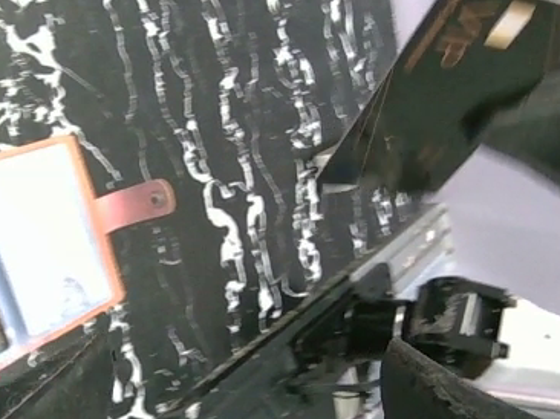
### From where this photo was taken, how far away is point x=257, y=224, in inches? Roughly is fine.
19 inches

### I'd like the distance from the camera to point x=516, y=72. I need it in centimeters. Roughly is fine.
19 centimeters

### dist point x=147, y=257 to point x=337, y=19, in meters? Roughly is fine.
0.34 meters

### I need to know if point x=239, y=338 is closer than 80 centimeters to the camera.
Yes

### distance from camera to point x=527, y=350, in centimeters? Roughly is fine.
49 centimeters

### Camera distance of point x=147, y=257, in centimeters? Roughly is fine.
39 centimeters

